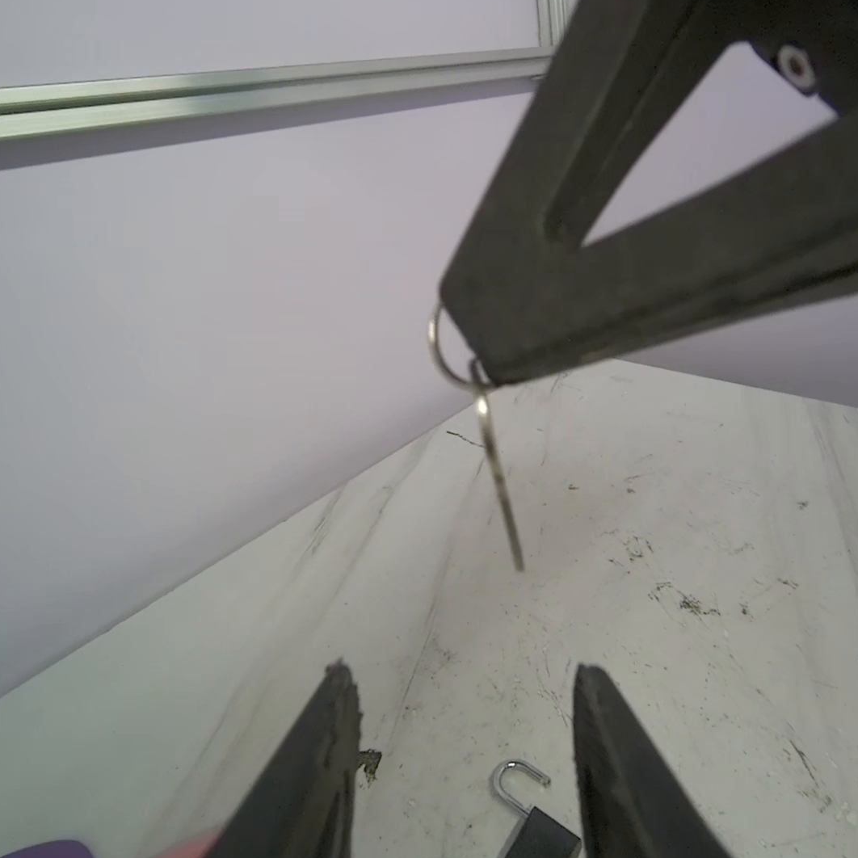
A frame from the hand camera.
lateral correction for the black padlock (centimeters; use signs: + is right): +4.4
fingertips to the black padlock along approach axis (centimeters): 9.2
